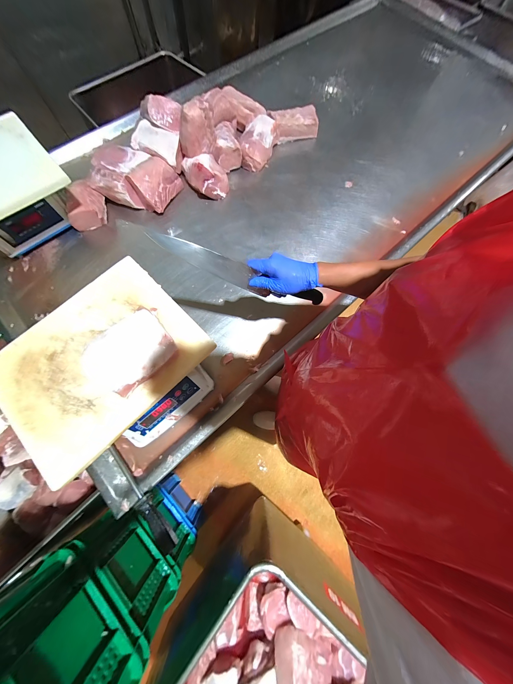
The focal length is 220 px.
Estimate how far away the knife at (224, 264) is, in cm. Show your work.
Edges: (146, 234), (322, 301)
Actual size across the view: about 38.2 cm
Size in pixels = sqrt((322 - 146)^2 + (301 - 234)^2) = 188 px
Distance = focal length * actual size / size in pixels = 220 * 38.2 / 188 = 44.7 cm
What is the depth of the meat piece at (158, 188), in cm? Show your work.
Edges: (136, 166), (169, 204)
Actual size across the view: about 17.2 cm
Size in pixels = sqrt((169 - 136)^2 + (204 - 166)^2) = 50 px
Distance = focal length * actual size / size in pixels = 220 * 17.2 / 50 = 75.7 cm
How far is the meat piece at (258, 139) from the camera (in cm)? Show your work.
Edges: (266, 115), (248, 170)
Actual size across the view: about 22.0 cm
Size in pixels = sqrt((266 - 248)^2 + (170 - 115)^2) = 58 px
Distance = focal length * actual size / size in pixels = 220 * 22.0 / 58 = 83.4 cm
